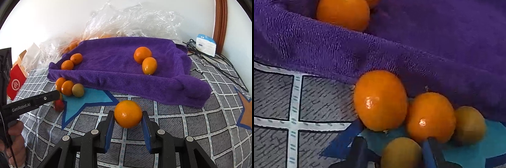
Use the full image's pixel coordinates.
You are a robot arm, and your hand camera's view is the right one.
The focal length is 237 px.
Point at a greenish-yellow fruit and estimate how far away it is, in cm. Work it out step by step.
Position in the image: (401, 161)
Edges: (382, 153), (417, 167)
Apparent size = √((417 - 382)² + (167 - 153)²) = 38 px
Actual size ≈ 2.0 cm
Depth = focal length × actual size / apparent size = 237 × 2.0 / 38 = 12.5 cm
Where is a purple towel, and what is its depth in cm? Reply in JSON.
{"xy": [437, 32], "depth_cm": 22.6}
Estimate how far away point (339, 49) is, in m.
0.136
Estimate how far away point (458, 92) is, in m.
0.159
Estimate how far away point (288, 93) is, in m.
0.135
